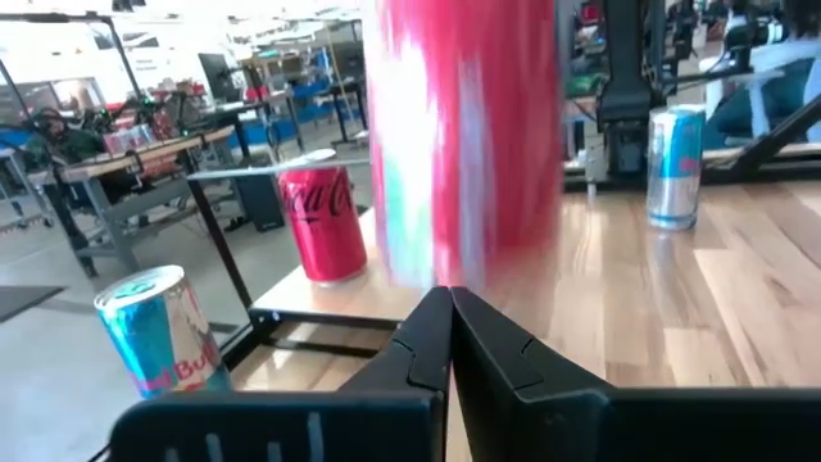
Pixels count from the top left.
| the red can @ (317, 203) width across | 6.2 centimeters |
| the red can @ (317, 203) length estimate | 11.3 centimeters |
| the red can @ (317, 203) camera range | 37.8 centimeters |
